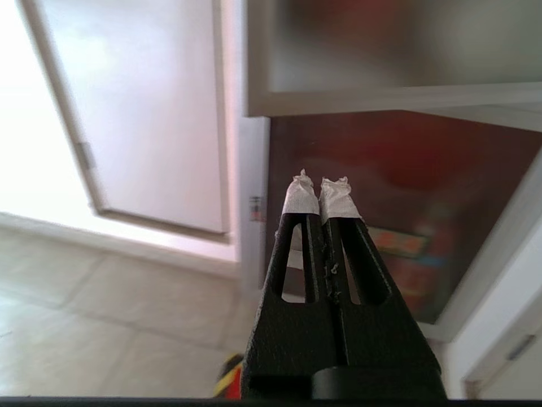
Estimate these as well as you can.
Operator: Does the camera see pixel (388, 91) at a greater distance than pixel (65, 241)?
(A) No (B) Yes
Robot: A
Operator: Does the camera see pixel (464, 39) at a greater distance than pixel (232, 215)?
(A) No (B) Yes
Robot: A
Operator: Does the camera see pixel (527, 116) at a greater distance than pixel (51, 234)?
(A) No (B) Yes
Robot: A
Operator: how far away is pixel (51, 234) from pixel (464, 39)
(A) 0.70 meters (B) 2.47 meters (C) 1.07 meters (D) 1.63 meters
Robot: D
